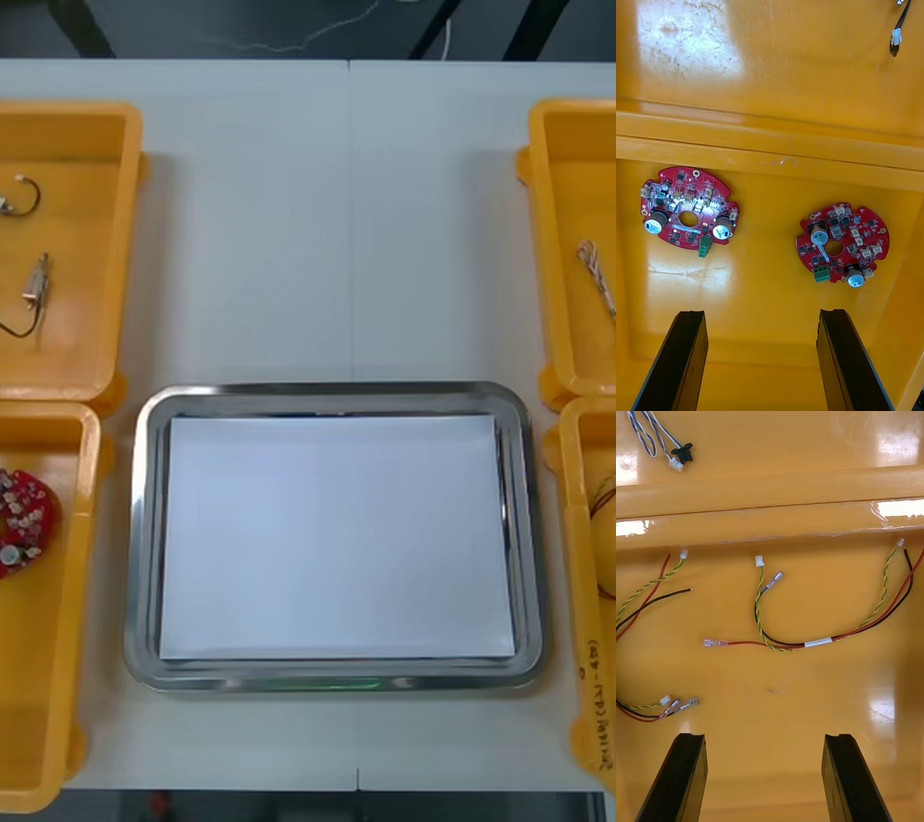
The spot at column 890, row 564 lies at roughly 21.2 cm from the camera.
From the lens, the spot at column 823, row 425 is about 18.1 cm away.
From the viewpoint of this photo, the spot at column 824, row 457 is 18.7 cm away.
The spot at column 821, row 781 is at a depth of 26.9 cm.
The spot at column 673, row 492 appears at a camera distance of 13.2 cm.
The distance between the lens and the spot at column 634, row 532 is 13.6 cm.
